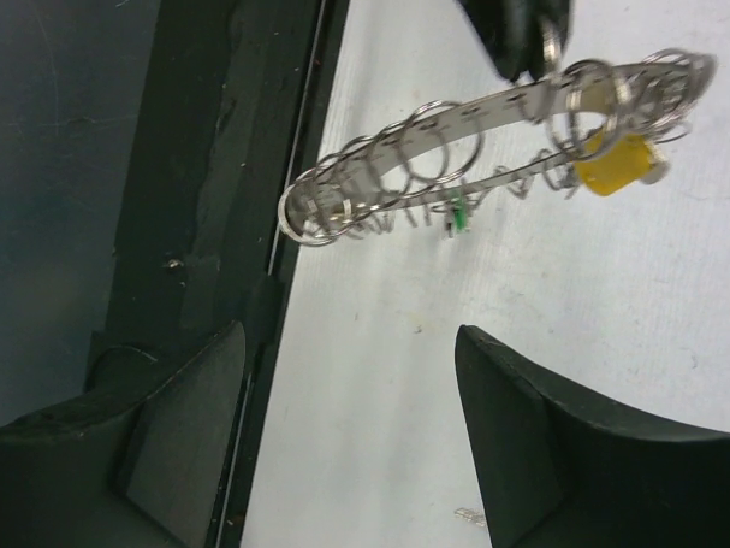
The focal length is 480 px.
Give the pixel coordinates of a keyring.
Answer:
(482, 116)

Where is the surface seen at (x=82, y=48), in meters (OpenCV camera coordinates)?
(-0.244, -0.194, 0.401)

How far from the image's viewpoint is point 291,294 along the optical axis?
38.4cm

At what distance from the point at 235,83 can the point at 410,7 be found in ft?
0.51

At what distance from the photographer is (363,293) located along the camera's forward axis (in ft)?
1.24

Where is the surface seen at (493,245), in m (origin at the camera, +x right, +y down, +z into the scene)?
(0.100, -0.022, 0.371)

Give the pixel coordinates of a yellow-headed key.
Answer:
[619, 165]

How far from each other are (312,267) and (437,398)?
0.469ft

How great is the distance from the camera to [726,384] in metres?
0.35

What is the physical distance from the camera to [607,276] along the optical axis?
0.36 meters

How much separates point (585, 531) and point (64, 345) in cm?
44.2

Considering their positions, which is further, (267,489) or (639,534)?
(267,489)

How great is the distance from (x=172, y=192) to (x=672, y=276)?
0.40m

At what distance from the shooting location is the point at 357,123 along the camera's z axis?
381 mm

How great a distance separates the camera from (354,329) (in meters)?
0.38

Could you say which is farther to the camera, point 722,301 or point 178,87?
point 178,87

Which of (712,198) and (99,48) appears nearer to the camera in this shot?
(712,198)

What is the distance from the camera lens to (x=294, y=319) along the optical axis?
384 mm

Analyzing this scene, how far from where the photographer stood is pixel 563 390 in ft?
0.30

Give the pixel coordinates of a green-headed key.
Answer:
[457, 213]
